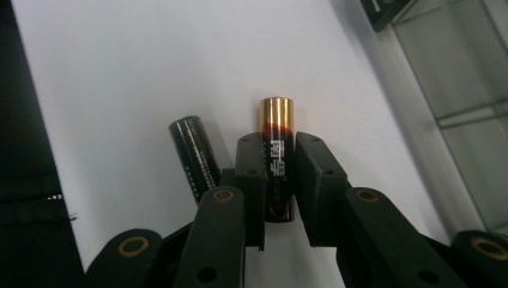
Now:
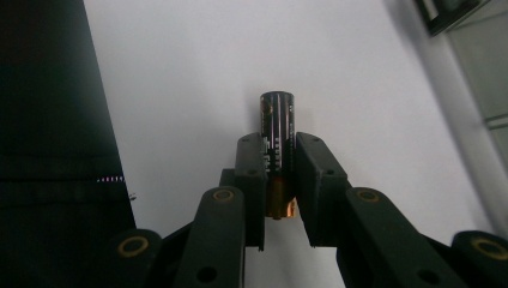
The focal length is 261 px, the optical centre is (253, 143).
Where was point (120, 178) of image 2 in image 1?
[59, 196]
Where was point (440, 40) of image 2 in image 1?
[388, 34]
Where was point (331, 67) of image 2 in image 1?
[273, 70]
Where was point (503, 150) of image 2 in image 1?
[454, 150]
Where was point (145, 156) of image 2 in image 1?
[83, 173]
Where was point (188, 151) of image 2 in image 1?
[127, 166]
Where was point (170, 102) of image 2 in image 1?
[107, 116]
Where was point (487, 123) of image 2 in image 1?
[438, 122]
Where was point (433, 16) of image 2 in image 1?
[377, 9]
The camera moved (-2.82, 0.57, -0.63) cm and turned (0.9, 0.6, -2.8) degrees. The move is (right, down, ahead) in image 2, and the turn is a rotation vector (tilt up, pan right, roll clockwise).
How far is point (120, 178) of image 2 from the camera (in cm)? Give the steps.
In image 1: (59, 196)
Lens distortion: small
Corrected for the turn = (59, 196) rotated by (-0.9, -0.6, 2.8) degrees = (52, 191)
Disparity in x = 52 - 120 = -68 px
Pixels from centre = 52 - 253 = -201 px
Depth = (focal length × move right - pixels from centre × move ahead) / disparity = (261 × (-2.82) - (-201) × (-0.63)) / (-68) = (-736.02 - 126.63) / (-68) = -862.65 / (-68) = 12.7 cm
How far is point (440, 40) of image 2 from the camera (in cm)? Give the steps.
In image 1: (388, 34)
Lens distortion: small
Corrected for the turn = (388, 34) rotated by (-0.9, -0.6, 2.8) degrees = (389, 46)
Disparity in x = 389 - 440 = -51 px
Pixels from centre = 389 - 253 = 136 px
Depth = (focal length × move right - pixels from centre × move ahead) / disparity = (261 × (-2.82) - 136 × (-0.63)) / (-51) = (-736.02 - (-85.68)) / (-51) = -650.34 / (-51) = 12.8 cm
